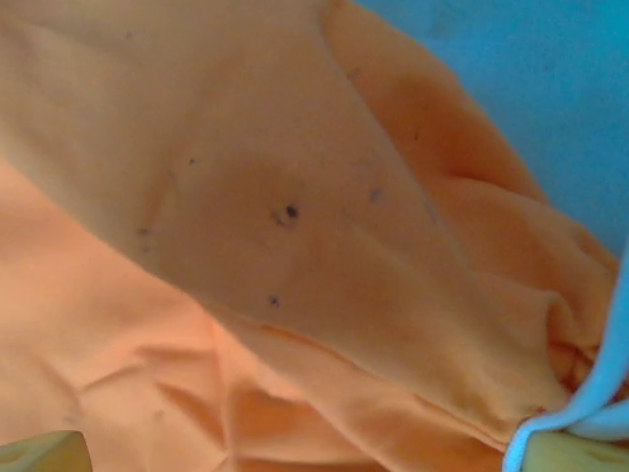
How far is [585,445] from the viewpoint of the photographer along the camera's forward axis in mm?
81

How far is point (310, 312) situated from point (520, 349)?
0.041m

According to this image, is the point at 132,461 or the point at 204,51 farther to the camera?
the point at 132,461

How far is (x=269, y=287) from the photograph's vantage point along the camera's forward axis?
0.350 feet

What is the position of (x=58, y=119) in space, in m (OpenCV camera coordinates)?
(-0.065, -0.030, 0.127)

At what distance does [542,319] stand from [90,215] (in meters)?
0.104

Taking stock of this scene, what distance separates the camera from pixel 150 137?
0.119 metres

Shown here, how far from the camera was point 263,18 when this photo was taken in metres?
0.111

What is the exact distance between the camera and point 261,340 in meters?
0.110

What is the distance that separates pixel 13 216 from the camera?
0.148 m

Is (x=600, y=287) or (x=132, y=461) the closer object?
(x=600, y=287)

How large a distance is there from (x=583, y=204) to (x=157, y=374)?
0.363 feet

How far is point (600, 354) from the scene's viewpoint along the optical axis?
8.6 cm

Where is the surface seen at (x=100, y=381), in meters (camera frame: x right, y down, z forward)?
(-0.061, 0.041, 0.138)

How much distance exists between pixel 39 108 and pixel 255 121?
0.061 m

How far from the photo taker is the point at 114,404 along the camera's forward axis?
0.137m

